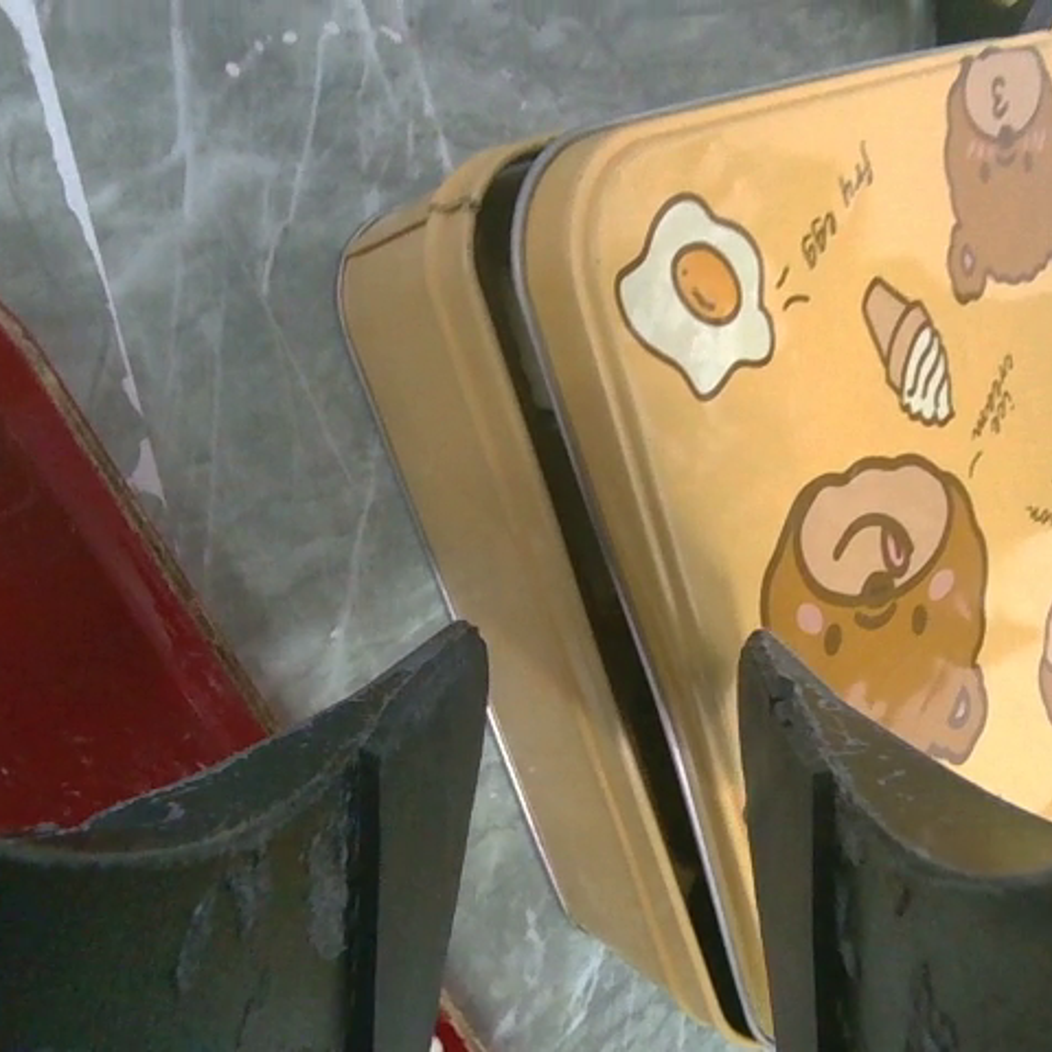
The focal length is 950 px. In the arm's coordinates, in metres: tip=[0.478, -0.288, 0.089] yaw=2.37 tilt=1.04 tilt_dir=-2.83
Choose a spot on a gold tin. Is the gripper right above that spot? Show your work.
Gold tin: at (737, 323)
Going straight down, the gripper lands at: (568, 635)
Gap right in the picture: about 0.019 m
Gap up in the picture: about 0.051 m
Picture right, in the arm's axes = (cos(yaw), sin(yaw)) = (cos(2.37), sin(2.37)) = (-0.717, 0.697)
Picture up, in the arm's axes = (-sin(yaw), cos(yaw)) = (-0.697, -0.717)
Move = gap right * picture right + gap up * picture up = 0.019 * (-0.717, 0.697) + 0.051 * (-0.697, -0.717) = (-0.049, -0.023) m
Target = tip + move = (0.478, -0.288) + (-0.049, -0.023) = (0.429, -0.311) m
Distance to move = sqrt((-0.049)^2 + (-0.023)^2) = 0.054 m
Lined up (within 0.02 m)? 0.054 >= 0.02, so no
